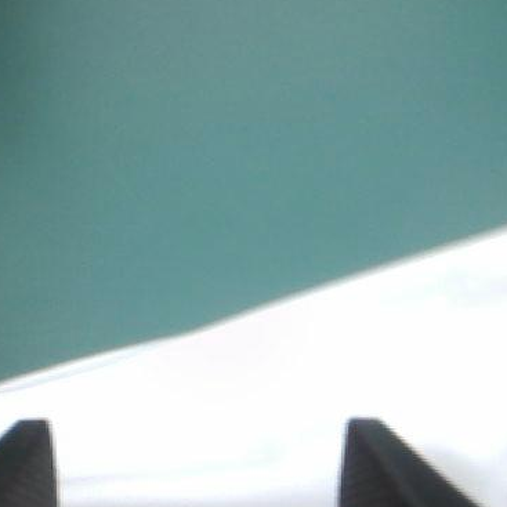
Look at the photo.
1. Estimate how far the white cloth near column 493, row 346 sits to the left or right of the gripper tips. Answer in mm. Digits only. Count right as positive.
126
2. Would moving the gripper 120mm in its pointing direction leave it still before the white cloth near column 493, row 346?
yes
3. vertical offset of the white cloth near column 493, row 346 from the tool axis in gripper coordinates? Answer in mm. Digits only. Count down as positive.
55
